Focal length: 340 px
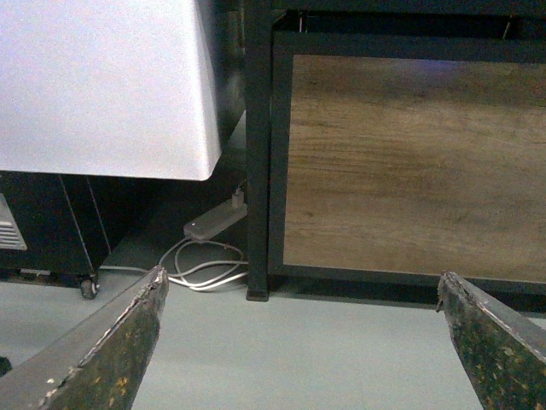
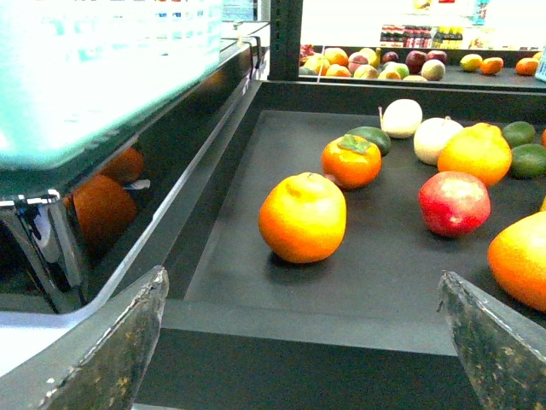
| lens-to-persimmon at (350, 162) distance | 49.4 cm |
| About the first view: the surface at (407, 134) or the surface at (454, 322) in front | The surface at (454, 322) |
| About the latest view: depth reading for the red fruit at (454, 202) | 38.1 cm |
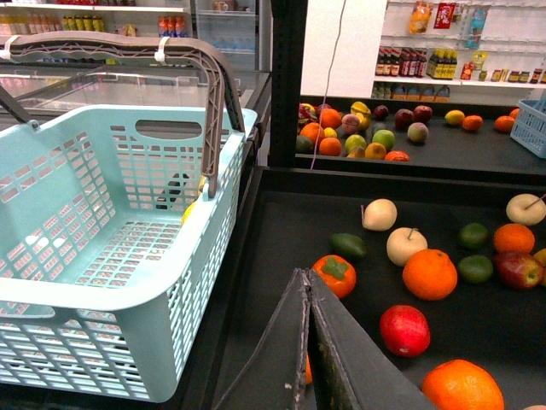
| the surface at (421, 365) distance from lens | 53.5 cm |
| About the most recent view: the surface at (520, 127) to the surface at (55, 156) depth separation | 92.2 cm |
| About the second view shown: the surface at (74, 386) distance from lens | 6.1 cm |
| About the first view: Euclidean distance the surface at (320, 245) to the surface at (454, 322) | 57.1 cm |
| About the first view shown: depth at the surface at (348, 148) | 54.8 cm |
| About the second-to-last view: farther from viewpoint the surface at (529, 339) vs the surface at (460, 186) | The surface at (460, 186) |
